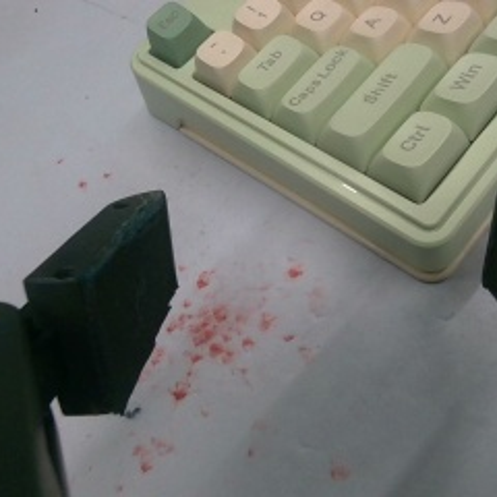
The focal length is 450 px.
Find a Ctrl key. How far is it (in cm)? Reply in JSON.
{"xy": [411, 164], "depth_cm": 11.2}
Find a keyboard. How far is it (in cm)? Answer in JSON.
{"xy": [390, 106], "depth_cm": 12.2}
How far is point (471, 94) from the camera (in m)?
0.117
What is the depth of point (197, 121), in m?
0.161
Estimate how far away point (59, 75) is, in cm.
23.7
